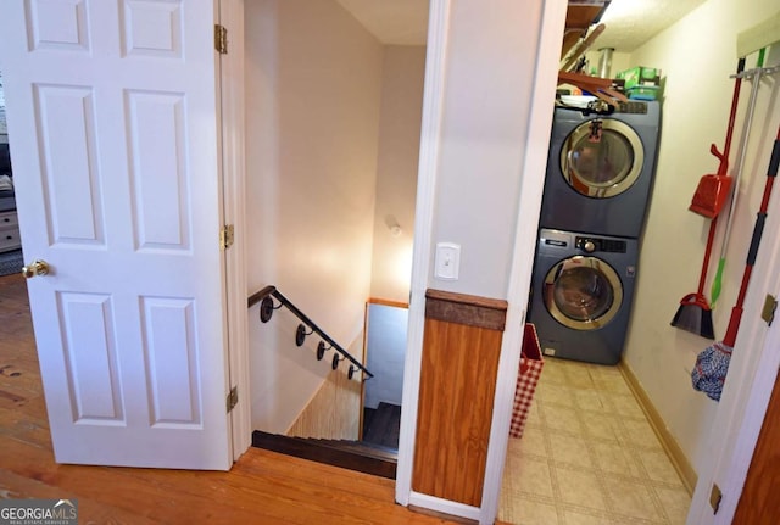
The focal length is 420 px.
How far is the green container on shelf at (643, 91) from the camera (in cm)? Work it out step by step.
Edge pixels: (626, 91), (660, 93)
Physical span ≈ 21.5 cm
Span in pixels = √((660 - 626)² + (93 - 91)²) = 34 px
Depth = focal length · physical span / span in pixels = 420 · 21.5 / 34 = 265.6 cm
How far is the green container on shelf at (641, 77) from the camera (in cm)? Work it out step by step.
Edge pixels: (616, 77), (660, 73)
Physical span ≈ 27.4 cm
Span in pixels = √((660 - 616)² + (77 - 73)²) = 44 px
Depth = focal length · physical span / span in pixels = 420 · 27.4 / 44 = 261.5 cm
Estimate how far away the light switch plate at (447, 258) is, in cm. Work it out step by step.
Edge pixels: (447, 242), (447, 280)
Physical span ≈ 13.1 cm
Span in pixels = 280 - 242 = 38 px
Depth = focal length · physical span / span in pixels = 420 · 13.1 / 38 = 144.8 cm
